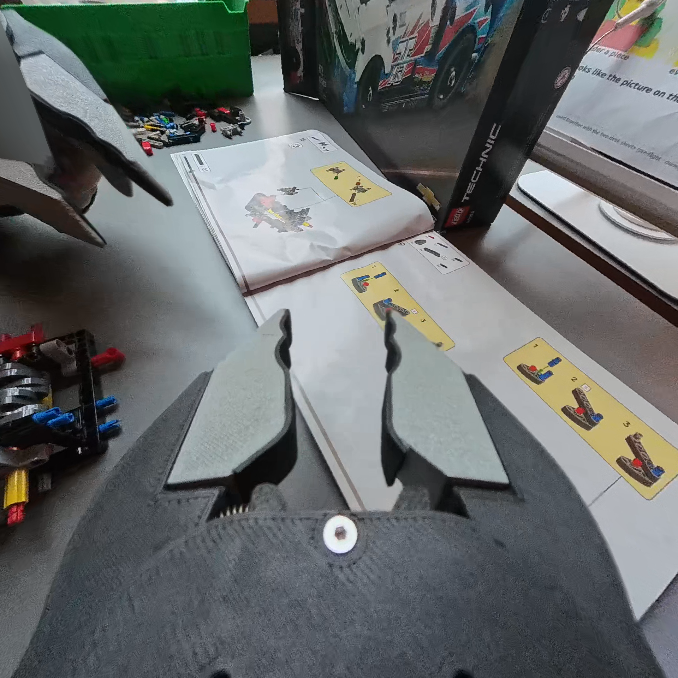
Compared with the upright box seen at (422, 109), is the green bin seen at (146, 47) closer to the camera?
no
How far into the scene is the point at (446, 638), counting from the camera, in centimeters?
~3.9 centimeters
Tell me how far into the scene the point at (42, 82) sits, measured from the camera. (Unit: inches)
~6.2 inches
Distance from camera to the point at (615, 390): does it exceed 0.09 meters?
yes
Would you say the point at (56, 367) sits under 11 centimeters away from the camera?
no
